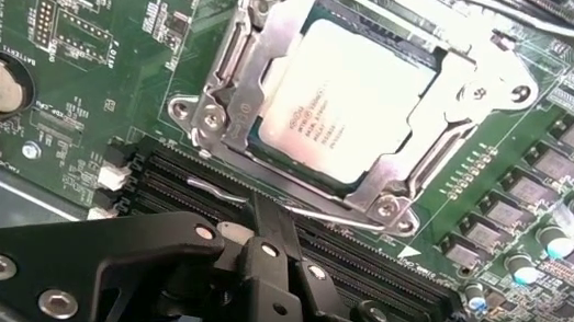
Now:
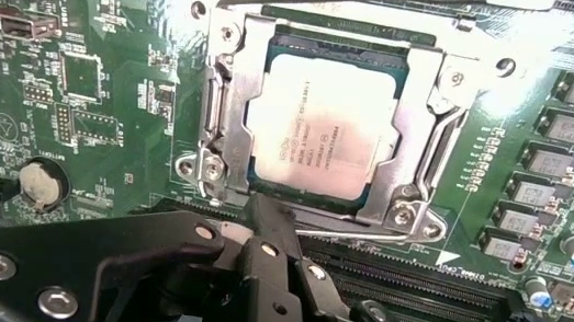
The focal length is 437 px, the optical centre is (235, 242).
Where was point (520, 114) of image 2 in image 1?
[515, 140]
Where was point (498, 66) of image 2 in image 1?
[515, 90]
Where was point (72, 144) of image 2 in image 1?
[50, 49]
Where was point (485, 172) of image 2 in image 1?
[468, 184]
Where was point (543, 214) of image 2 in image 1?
[503, 232]
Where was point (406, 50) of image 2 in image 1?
[443, 52]
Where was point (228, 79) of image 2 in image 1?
[258, 29]
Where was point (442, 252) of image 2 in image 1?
[407, 247]
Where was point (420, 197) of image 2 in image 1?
[408, 195]
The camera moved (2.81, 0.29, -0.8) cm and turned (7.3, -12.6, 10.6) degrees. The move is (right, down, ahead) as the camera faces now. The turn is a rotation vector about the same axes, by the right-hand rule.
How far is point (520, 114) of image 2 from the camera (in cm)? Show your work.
Same point in image 1: (515, 140)
Lens distortion: small
With the camera's turn undone = (515, 140) rotated by (-7.3, 12.6, -10.6) degrees = (638, 118)
Shift in x = 638 − 520 = 118 px
Pixels from centre = 638 − 235 = 403 px
Depth = (focal length × move right − pixels from centre × move ahead) / shift = (437 × 2.81 − 403 × (-0.8)) / 118 = (1227.97 − (-322.4)) / 118 = 1550.37 / 118 = 13.1 cm
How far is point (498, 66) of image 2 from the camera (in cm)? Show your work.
Same point in image 1: (515, 90)
Lens distortion: small
With the camera's turn undone = (515, 90) rotated by (-7.3, 12.6, -10.6) degrees = (621, 65)
Shift in x = 621 − 498 = 123 px
Pixels from centre = 621 − 235 = 386 px
Depth = (focal length × move right − pixels from centre × move ahead) / shift = (437 × 2.81 − 386 × (-0.8)) / 123 = (1227.97 − (-308.8)) / 123 = 1536.77 / 123 = 12.5 cm
